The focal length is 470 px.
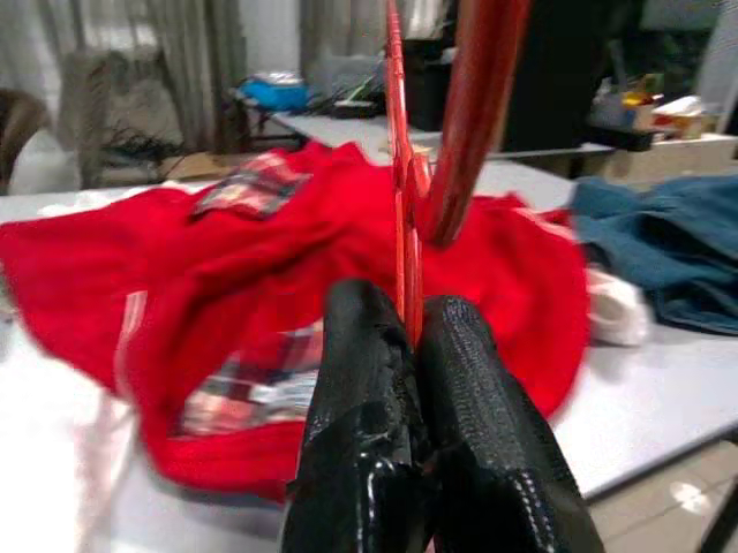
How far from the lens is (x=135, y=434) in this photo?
0.868ft

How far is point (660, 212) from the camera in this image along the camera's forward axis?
442 mm

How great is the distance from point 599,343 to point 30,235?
448mm

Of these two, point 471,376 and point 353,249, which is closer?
point 471,376

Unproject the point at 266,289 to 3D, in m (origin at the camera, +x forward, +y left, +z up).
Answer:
(0.293, 0.063, -0.010)

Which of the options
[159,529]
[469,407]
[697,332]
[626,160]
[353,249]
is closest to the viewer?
[469,407]

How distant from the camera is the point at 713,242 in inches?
16.56

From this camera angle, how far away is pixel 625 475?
0.263 meters

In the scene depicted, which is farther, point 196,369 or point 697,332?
point 697,332

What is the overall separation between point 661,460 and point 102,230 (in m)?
0.411

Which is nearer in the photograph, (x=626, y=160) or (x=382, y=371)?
(x=382, y=371)

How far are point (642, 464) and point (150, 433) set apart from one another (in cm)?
27.3

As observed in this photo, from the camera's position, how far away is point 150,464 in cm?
25.4

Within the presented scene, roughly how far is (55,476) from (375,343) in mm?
230

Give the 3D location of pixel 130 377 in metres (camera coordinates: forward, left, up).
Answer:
(0.265, 0.134, -0.059)

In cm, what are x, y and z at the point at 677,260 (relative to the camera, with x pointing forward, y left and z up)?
(42.3, -27.9, 1.1)

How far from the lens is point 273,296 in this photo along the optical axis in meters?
0.292

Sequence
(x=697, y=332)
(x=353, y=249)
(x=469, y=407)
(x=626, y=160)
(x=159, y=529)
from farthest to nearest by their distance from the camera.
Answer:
1. (x=626, y=160)
2. (x=697, y=332)
3. (x=353, y=249)
4. (x=159, y=529)
5. (x=469, y=407)

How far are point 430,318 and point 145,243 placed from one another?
12.61 inches

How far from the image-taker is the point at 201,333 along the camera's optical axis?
0.270 meters

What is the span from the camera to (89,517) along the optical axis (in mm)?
215

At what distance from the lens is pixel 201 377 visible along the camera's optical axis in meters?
0.265

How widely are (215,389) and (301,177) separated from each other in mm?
194
